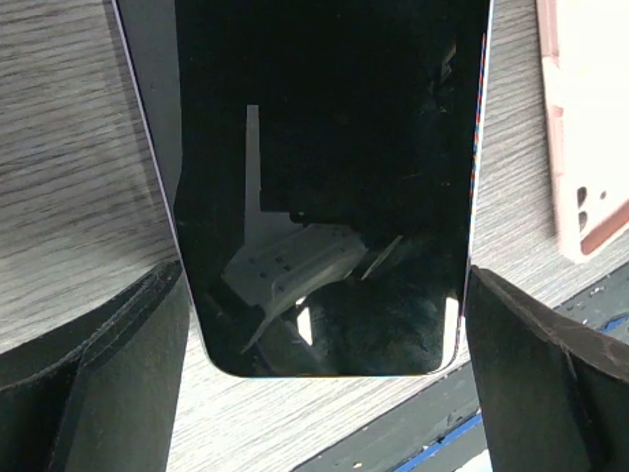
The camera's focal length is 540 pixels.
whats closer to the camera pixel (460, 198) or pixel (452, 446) pixel (460, 198)
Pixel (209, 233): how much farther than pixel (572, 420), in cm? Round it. 6
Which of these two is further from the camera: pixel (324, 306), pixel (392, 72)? pixel (324, 306)
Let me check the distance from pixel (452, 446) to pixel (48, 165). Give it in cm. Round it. 29
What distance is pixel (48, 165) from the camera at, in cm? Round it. 13
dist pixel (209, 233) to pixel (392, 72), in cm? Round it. 6
